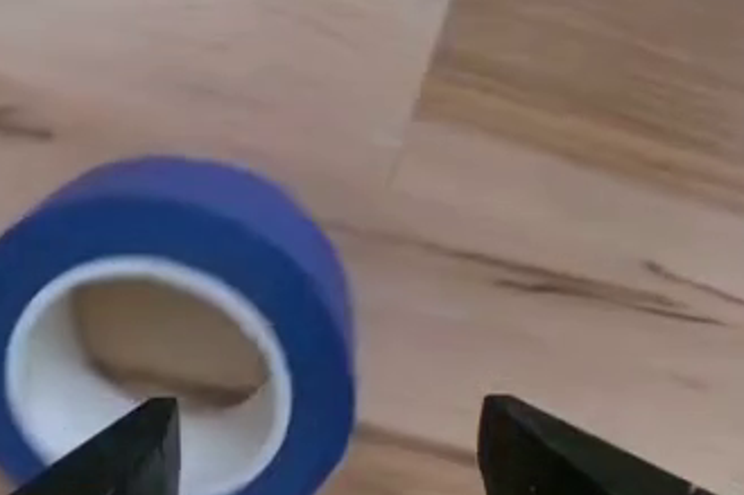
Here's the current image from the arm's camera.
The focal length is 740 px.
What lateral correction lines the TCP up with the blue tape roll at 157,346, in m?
Maybe 0.032 meters left.
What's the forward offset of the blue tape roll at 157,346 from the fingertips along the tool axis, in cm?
3.2 centimeters ahead.
